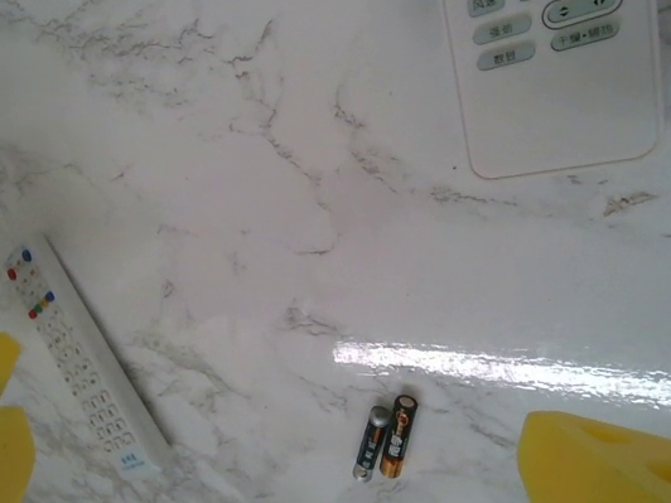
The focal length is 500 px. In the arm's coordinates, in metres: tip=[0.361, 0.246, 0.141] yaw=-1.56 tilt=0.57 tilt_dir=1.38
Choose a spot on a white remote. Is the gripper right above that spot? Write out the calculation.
White remote: pixel (128, 434)
Going straight down, the gripper lands at: (450, 247)
Offset right in the image ≈ -0.182 m
Offset up in the image ≈ -0.156 m
Image right, in the arm's axes = (cos(yaw), sin(yaw)) = (cos(-1.56), sin(-1.56)) = (0.011, -1.000)
Image up, in the arm's axes = (-sin(yaw), cos(yaw)) = (1.000, 0.011)
Move = offset right * image right + offset up * image up = -0.182 * (0.011, -1.000) + (-0.156) * (1.000, 0.011) = (-0.158, 0.180) m
Goal = tip + move = (0.361, 0.246) + (-0.158, 0.180) = (0.203, 0.426) m
Length of the move = sqrt((-0.158)^2 + 0.180^2) = 0.240 m
Lined up (within 0.02 m)? 0.240 >= 0.02, so no
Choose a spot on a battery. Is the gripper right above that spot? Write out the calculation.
Battery: pixel (405, 407)
Going straight down, the gripper lands at: (450, 247)
Offset right in the image ≈ -0.010 m
Offset up in the image ≈ -0.077 m
Image right, in the arm's axes = (cos(yaw), sin(yaw)) = (cos(-1.56), sin(-1.56)) = (0.011, -1.000)
Image up, in the arm's axes = (-sin(yaw), cos(yaw)) = (1.000, 0.011)
Move = offset right * image right + offset up * image up = -0.010 * (0.011, -1.000) + (-0.077) * (1.000, 0.011) = (-0.077, 0.009) m
Goal = tip + move = (0.361, 0.246) + (-0.077, 0.009) = (0.284, 0.255) m
Length of the move = sqrt((-0.077)^2 + 0.009^2) = 0.078 m
Lined up (within 0.02 m)? 0.078 >= 0.02, so no
